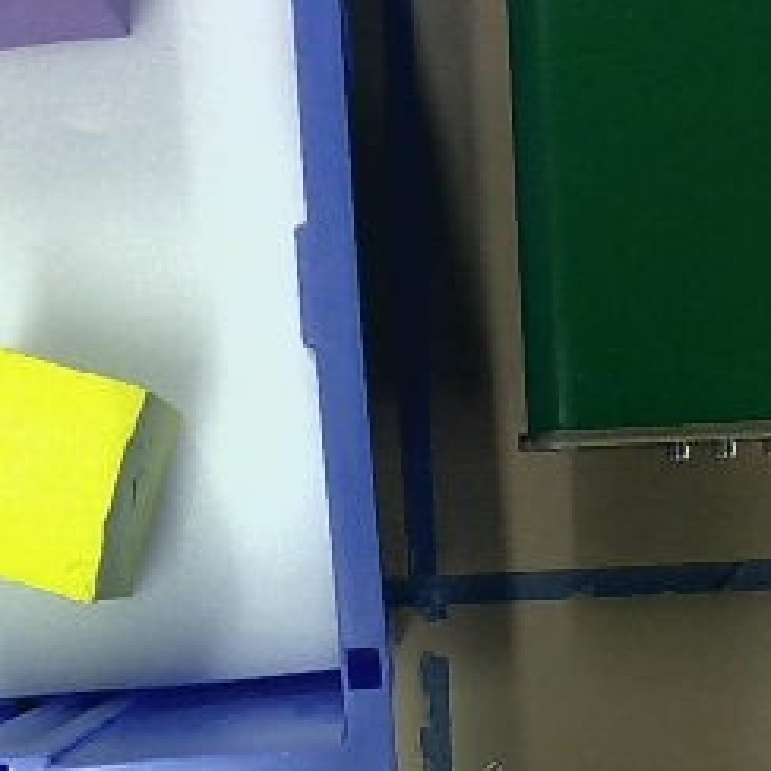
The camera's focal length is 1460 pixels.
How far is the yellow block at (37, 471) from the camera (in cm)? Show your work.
True size ≈ 6.2 cm
Edges: (6, 579), (68, 367)
Size in the image = √((68 - 6)² + (579 - 367)²) = 221 px
Depth = focal length × true size / size in the image = 1460 × 6.2 / 221 = 41.0 cm
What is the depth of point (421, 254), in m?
0.49
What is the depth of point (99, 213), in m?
0.46
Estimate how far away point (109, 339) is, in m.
0.46
